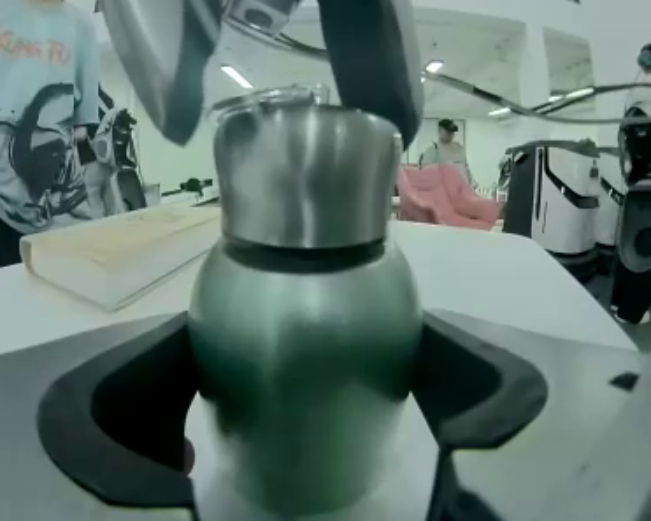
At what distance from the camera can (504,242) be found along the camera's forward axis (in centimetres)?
37.2

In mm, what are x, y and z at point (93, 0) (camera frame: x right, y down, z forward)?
(-2947, -3089, 1526)

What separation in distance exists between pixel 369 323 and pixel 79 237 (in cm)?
29.8

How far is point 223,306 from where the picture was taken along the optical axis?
77 mm

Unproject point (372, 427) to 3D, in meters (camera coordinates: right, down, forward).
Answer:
(0.017, 0.058, 0.090)

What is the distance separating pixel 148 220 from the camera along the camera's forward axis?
296mm

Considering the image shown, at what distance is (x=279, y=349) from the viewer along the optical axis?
72 millimetres

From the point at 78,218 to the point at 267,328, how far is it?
2.305 ft

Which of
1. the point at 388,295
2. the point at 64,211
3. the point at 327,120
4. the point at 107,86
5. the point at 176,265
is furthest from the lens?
the point at 107,86

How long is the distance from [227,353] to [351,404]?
0.131ft

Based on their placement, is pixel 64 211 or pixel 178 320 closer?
pixel 178 320

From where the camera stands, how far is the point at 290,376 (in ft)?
0.24

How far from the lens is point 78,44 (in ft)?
1.22

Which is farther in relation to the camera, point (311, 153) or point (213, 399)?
point (213, 399)

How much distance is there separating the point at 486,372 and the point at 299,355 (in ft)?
0.17

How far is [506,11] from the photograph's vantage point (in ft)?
5.59

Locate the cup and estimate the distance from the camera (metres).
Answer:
[306,321], 0.072 metres

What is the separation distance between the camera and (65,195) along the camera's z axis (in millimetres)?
439
